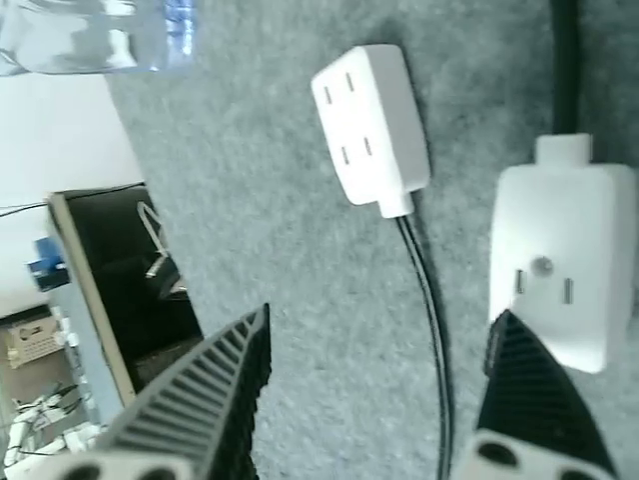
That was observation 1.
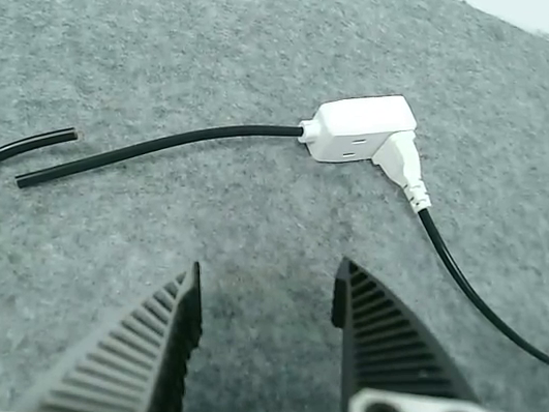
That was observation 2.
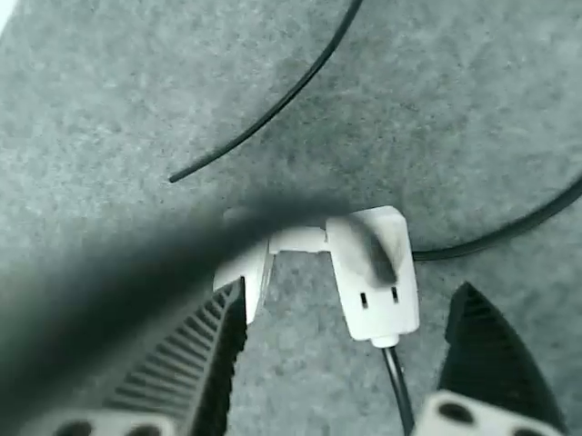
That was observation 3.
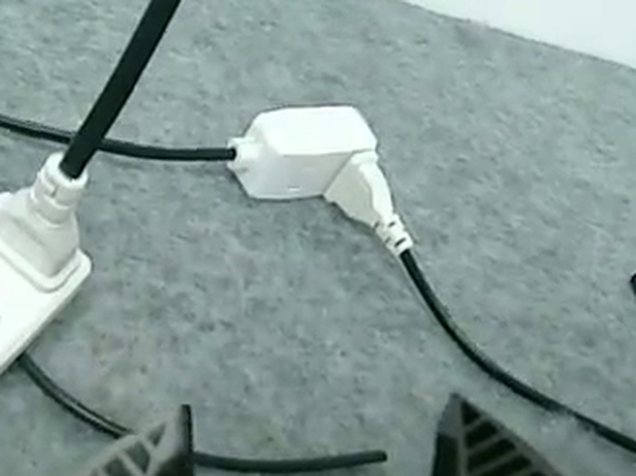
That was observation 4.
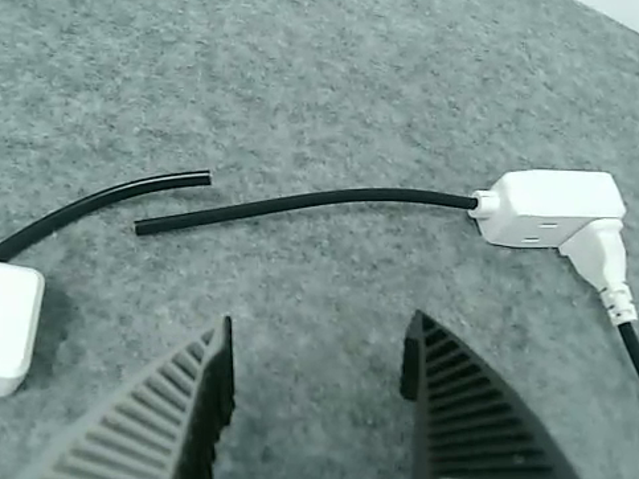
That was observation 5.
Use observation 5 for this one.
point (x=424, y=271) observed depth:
20 cm
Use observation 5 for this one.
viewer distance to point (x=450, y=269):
20 cm
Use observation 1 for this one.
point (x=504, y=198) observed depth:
13 cm
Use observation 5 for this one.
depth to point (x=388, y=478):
16 cm
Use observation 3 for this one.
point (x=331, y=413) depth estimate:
20 cm
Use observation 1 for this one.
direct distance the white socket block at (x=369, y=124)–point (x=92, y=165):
175 cm
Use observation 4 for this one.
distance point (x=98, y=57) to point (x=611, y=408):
24 cm
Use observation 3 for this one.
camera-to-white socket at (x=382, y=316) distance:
18 cm
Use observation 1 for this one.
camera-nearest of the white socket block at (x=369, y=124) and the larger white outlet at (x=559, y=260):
the larger white outlet
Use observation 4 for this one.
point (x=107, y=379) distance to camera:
23 cm
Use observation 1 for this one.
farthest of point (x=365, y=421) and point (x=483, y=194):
point (x=365, y=421)
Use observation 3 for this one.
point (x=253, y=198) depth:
21 cm
